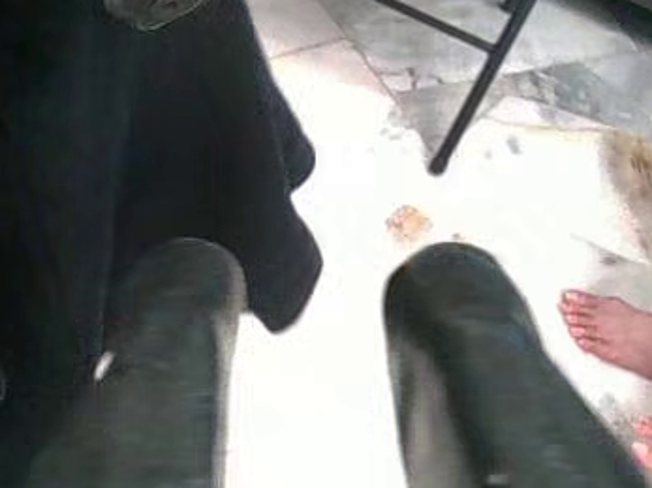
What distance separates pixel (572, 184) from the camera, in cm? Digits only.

108.6

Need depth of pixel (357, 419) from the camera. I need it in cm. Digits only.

84.0

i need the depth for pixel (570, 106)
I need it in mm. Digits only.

1165

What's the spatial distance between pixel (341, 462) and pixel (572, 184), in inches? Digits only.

20.9

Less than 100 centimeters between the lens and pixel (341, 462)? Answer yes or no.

Yes.

